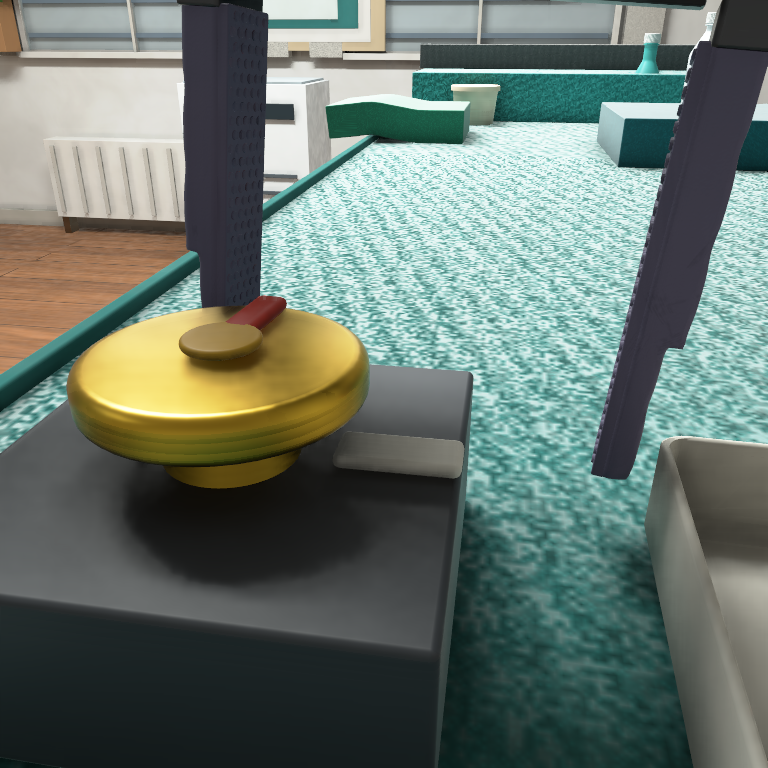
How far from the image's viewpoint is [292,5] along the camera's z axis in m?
3.422

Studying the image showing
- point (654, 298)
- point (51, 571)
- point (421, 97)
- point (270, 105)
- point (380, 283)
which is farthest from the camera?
point (270, 105)

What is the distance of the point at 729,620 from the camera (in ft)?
0.630

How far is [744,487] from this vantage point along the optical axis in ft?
0.723

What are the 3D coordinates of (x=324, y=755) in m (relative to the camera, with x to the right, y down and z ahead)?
(-0.012, 0.073, 0.138)

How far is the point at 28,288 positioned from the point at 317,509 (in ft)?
11.205

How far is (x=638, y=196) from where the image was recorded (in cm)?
73.3

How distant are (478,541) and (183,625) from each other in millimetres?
120

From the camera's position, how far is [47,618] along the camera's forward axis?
0.133 metres

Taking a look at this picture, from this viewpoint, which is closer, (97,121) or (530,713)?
(530,713)

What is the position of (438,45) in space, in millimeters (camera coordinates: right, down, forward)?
(122, -756, 1558)

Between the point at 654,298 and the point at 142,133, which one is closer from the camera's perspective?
the point at 654,298

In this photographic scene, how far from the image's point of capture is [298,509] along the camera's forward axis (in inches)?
6.27

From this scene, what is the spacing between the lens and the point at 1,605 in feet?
0.440

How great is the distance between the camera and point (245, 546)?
0.148 meters

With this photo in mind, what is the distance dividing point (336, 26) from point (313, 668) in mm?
3781

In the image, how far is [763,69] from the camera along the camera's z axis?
16.3 centimetres

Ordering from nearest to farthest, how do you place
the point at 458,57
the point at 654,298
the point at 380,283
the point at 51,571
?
1. the point at 51,571
2. the point at 654,298
3. the point at 380,283
4. the point at 458,57

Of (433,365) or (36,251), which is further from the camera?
(36,251)

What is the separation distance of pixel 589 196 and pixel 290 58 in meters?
3.312

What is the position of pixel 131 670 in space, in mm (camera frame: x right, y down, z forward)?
(-49, 56, 136)

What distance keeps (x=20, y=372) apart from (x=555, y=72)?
134.7cm

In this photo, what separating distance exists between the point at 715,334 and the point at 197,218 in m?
0.293
